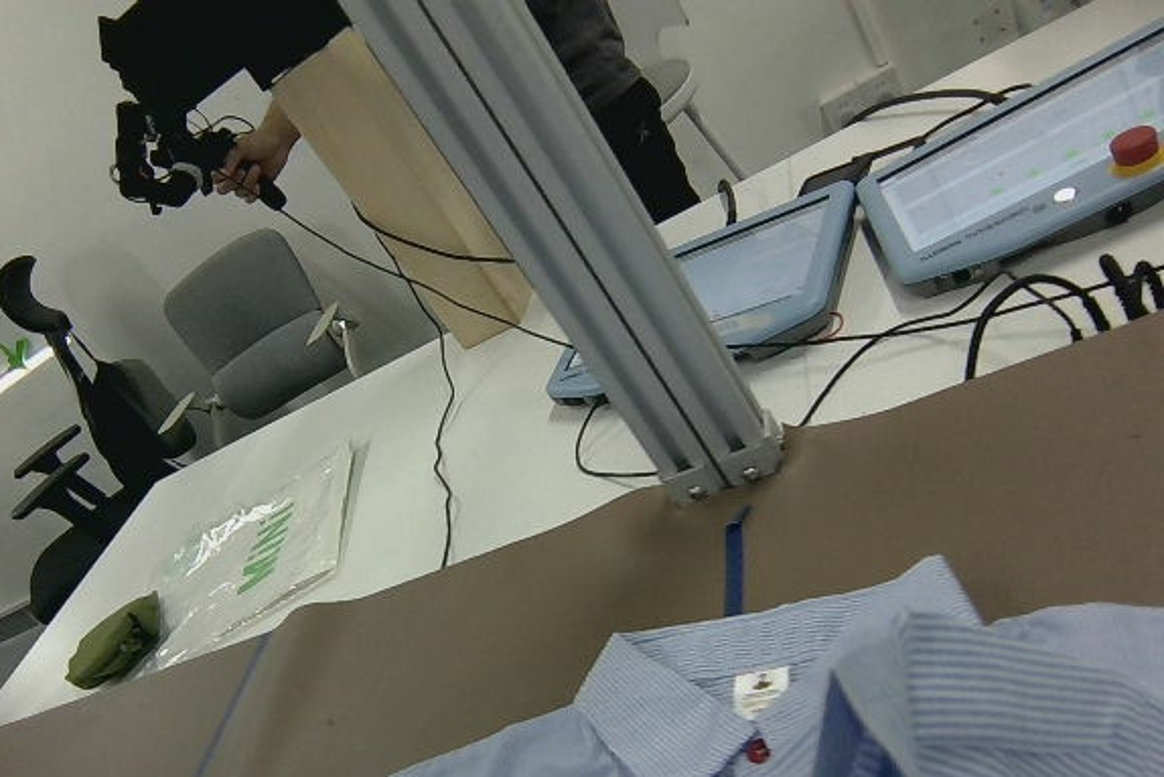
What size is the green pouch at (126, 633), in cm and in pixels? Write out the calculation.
Physical span ≈ 13.3 cm
Endpoints: (75, 685), (157, 603)
Apparent span = sqrt((157 - 75)^2 + (685 - 603)^2) = 116 px
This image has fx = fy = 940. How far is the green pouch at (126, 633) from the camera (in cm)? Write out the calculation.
Distance from the camera = focal length * physical span / apparent span = 940 * 13.3 / 116 = 107.8 cm
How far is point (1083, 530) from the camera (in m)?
0.38
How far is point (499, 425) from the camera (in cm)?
103.1
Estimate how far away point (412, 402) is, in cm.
123.1
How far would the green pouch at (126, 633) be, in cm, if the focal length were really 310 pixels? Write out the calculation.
Distance from the camera = focal length * physical span / apparent span = 310 * 13.3 / 116 = 35.5 cm
